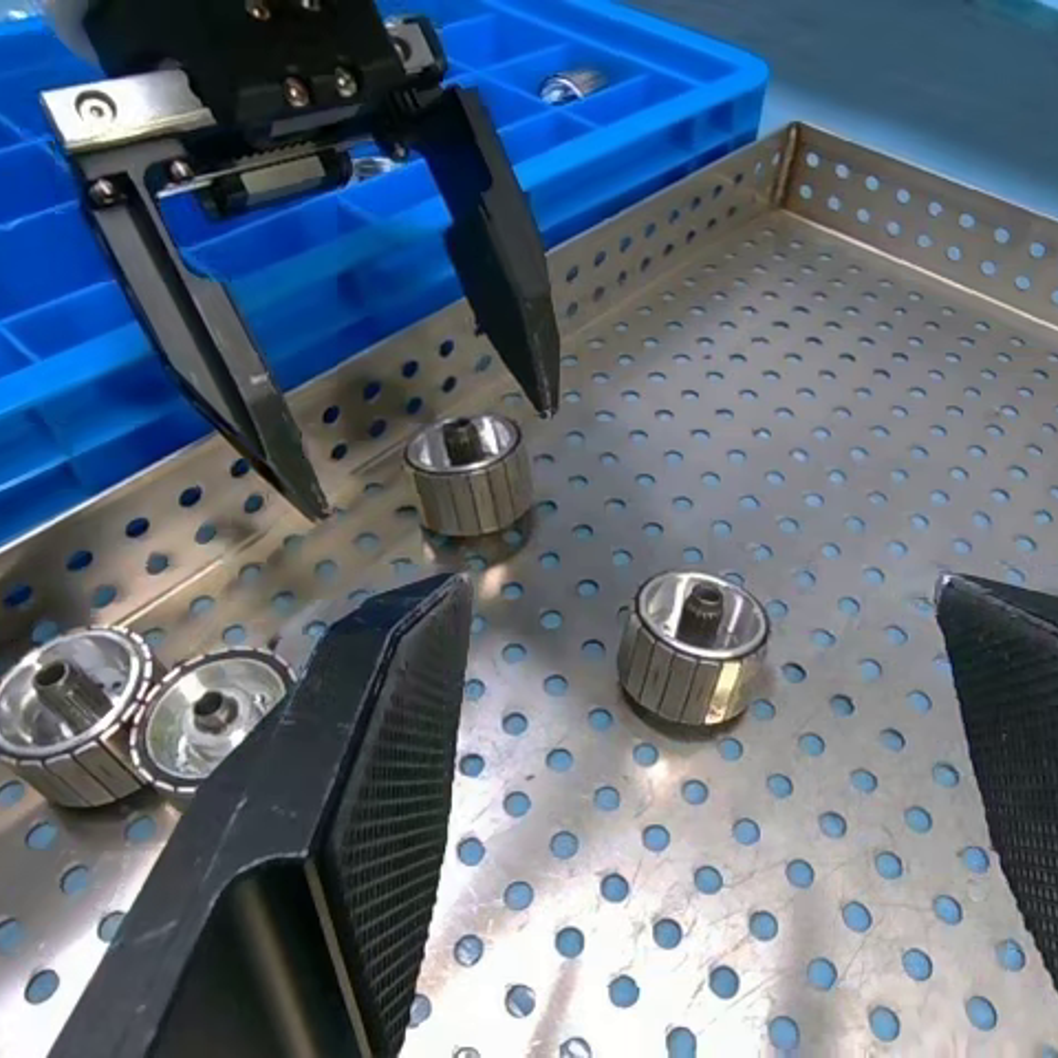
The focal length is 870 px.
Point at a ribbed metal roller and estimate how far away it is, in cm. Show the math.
Pixel: (470, 468)
Edge pixels: (458, 416), (482, 535)
Size in pixels = √((482 − 458)² + (535 − 416)²) = 121 px
Actual size ≈ 3.5 cm
Depth = focal length × actual size ÷ size in pixels = 870 × 3.5 ÷ 121 = 25.2 cm
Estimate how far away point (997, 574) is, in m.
0.258
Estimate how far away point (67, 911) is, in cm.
18.4
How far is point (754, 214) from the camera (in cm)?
38.1
